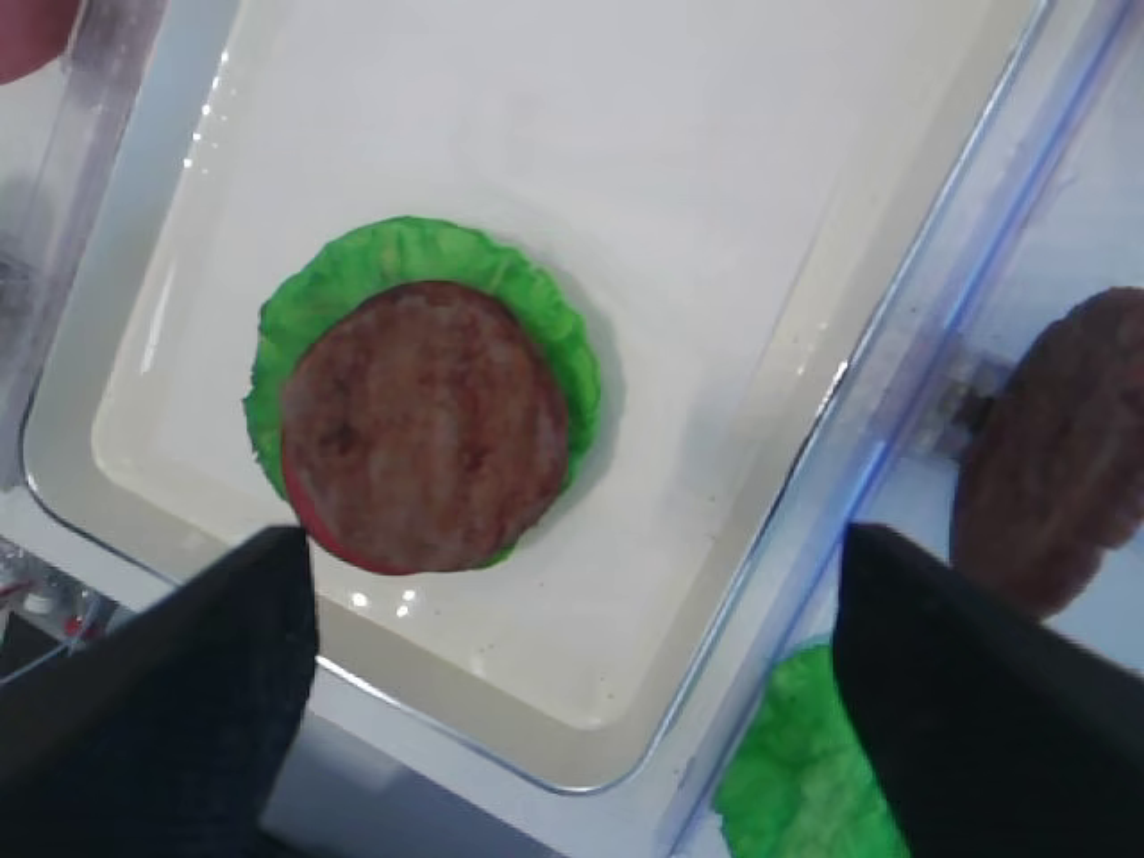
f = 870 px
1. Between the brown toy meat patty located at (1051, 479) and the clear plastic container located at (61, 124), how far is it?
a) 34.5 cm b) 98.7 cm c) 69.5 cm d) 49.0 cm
a
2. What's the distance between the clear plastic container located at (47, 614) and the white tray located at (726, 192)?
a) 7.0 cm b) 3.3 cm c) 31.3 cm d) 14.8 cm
c
